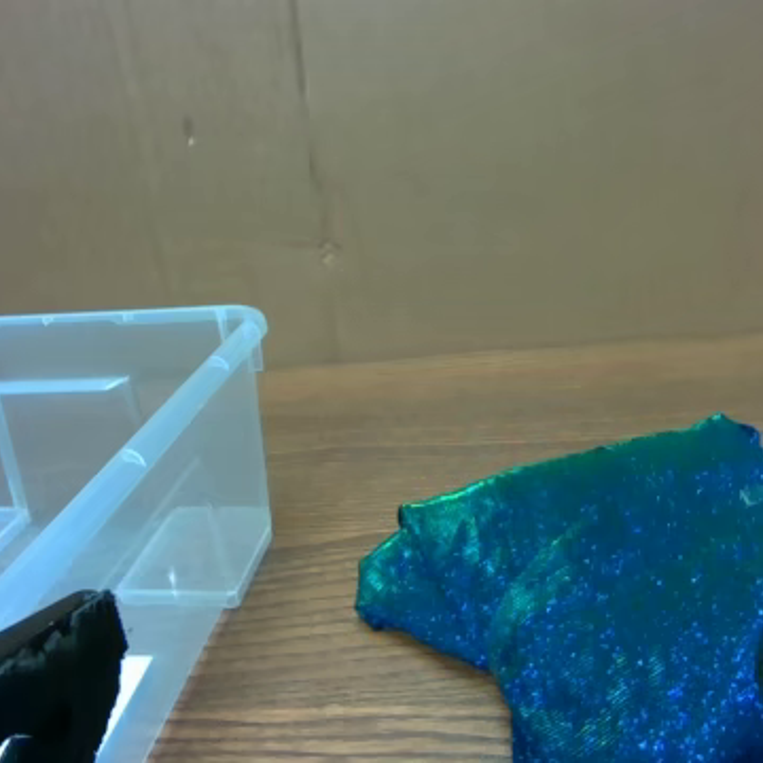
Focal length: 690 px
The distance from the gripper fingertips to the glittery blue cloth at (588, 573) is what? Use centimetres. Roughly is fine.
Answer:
21 centimetres
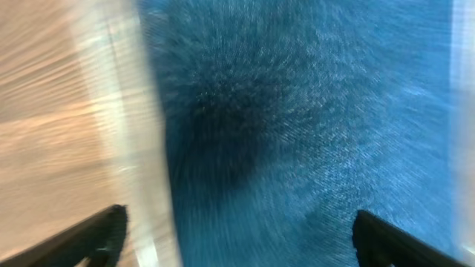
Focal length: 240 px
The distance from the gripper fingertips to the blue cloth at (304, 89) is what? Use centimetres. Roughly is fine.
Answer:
22 centimetres
